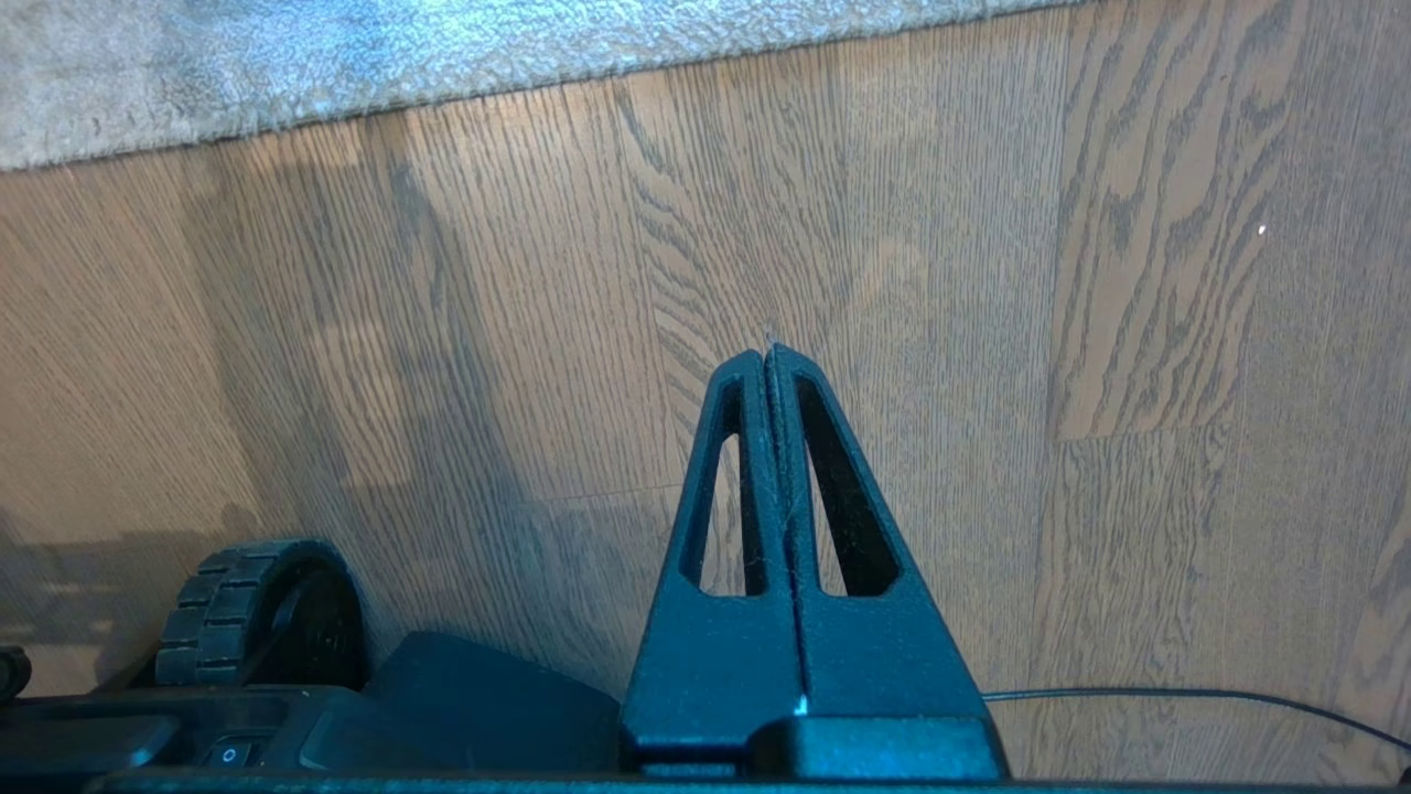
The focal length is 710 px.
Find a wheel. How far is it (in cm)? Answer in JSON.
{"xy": [267, 615], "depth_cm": 44.4}
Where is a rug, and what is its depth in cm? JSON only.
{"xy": [135, 75], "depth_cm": 39.2}
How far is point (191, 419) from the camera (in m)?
0.49
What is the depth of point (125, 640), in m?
0.58
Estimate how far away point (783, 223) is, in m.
0.43
